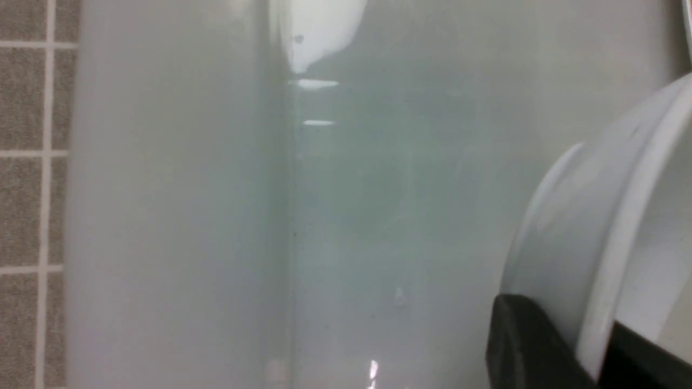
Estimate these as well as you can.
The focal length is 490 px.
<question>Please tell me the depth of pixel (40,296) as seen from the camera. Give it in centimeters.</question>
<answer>19.4 centimeters</answer>
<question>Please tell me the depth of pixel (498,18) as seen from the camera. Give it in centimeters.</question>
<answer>24.2 centimeters</answer>
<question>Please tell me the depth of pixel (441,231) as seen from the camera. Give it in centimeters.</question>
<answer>22.4 centimeters</answer>
